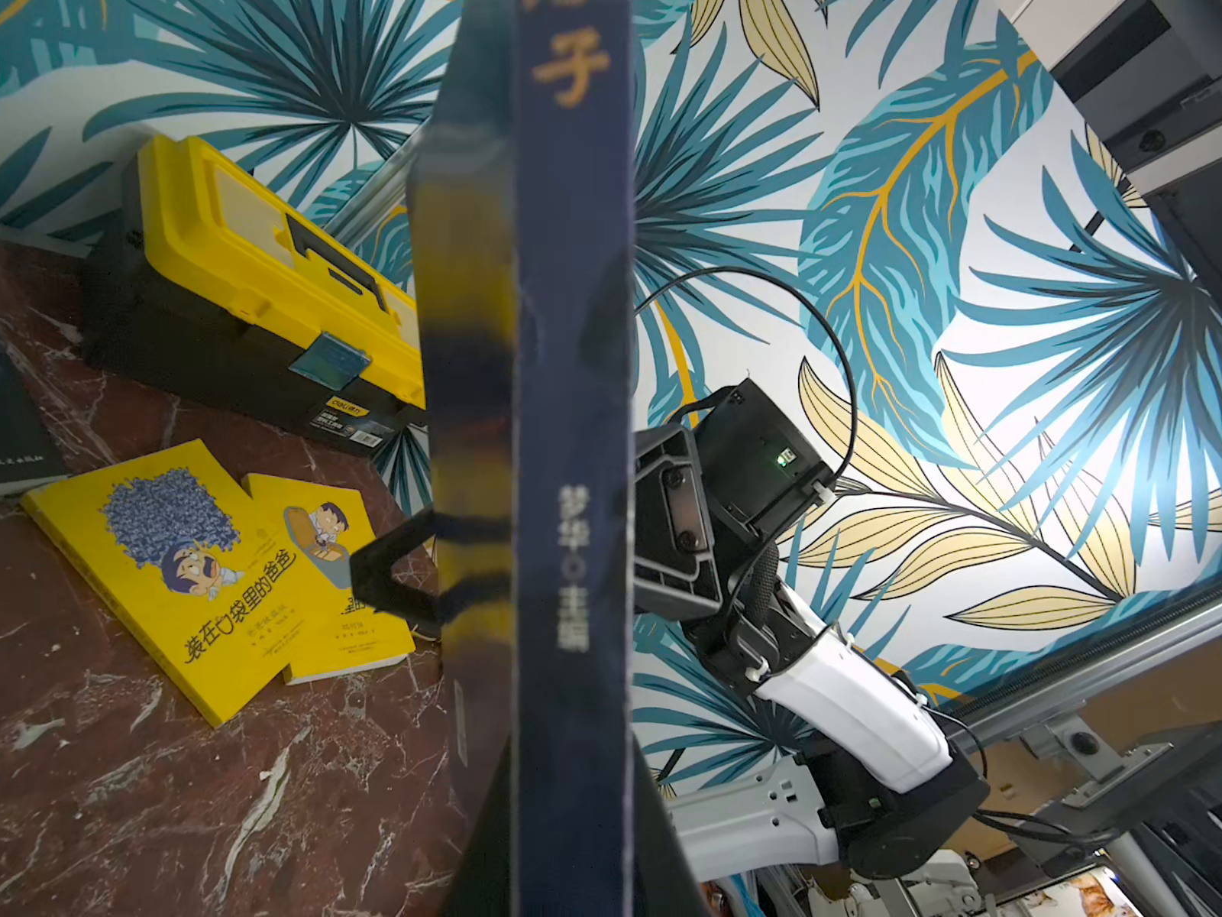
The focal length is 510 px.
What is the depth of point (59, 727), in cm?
32.2
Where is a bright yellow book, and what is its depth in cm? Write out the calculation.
Location: (192, 565)
Opposite edges: (109, 468), (282, 668)
Apparent size = √((282 - 109)² + (668 - 468)²) = 264 px
Real size ≈ 21.0 cm
Distance from the camera = focal length · real size / apparent size = 510 · 21.0 / 264 = 40.6 cm
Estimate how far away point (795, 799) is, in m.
0.424
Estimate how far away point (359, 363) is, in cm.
58.2
